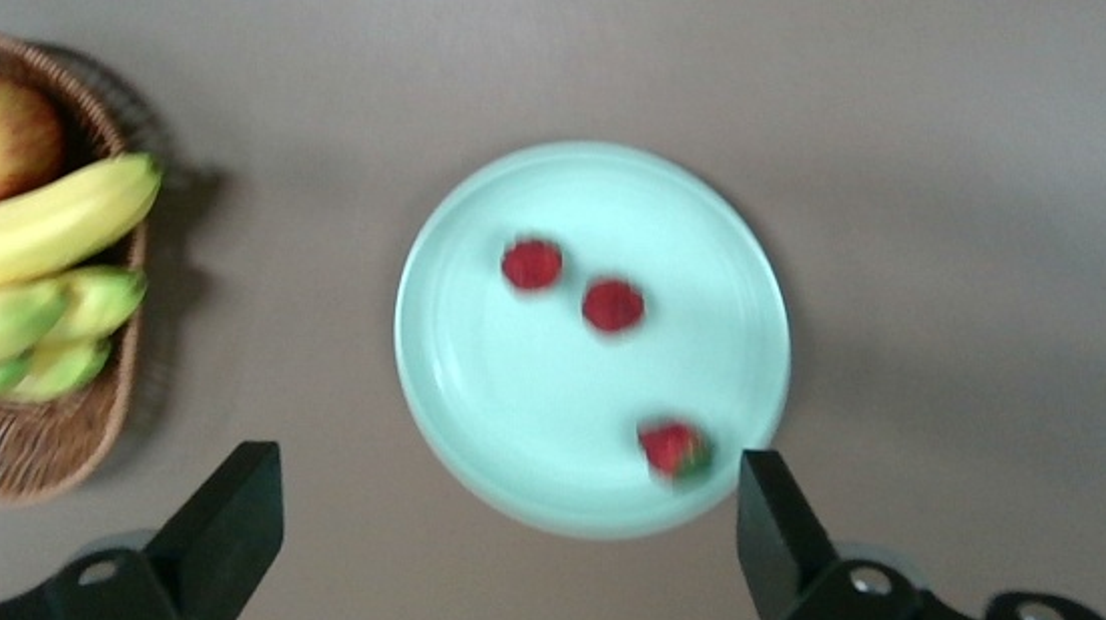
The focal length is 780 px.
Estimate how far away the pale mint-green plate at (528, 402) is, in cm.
40.3
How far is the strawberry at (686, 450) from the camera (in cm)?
40.1
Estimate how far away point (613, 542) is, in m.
0.429
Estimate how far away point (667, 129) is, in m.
0.391
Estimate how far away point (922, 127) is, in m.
0.368
